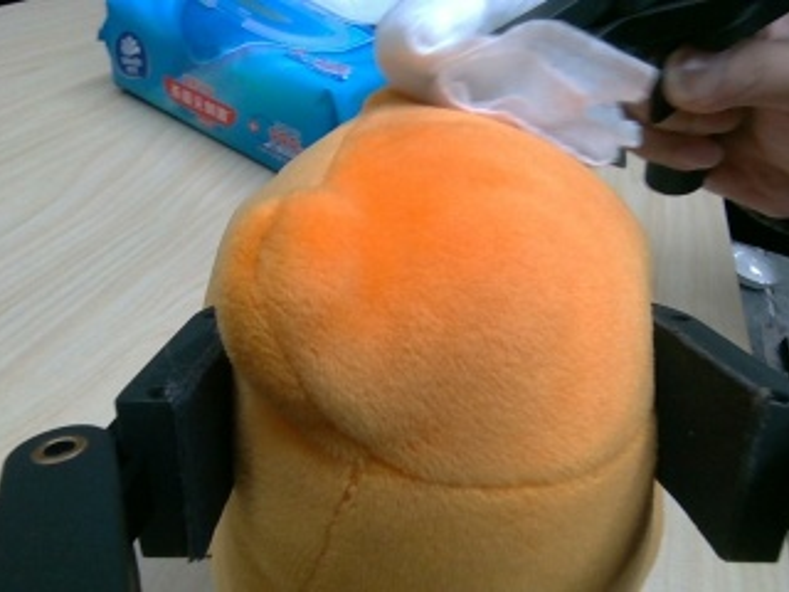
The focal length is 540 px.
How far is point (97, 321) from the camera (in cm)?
22.1
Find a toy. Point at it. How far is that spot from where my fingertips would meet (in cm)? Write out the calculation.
Where the fingertips would meet: pixel (434, 332), depth ~ 11.4 cm
Toy: pixel (447, 358), depth ~ 6.4 cm
Ahead = object depth - fingertip depth = 6.4 - 11.4 = -5.0 cm
Right of the fingertips ~ -0.3 cm
Down from the fingertips ~ 0.0 cm
Straight-line distance = sqrt(ahead**2 + right**2 + down**2) = sqrt((-5.0)**2 + (-0.3)**2 + 0.0**2) = 5.0 cm
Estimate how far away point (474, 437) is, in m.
0.064
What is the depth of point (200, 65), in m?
0.308
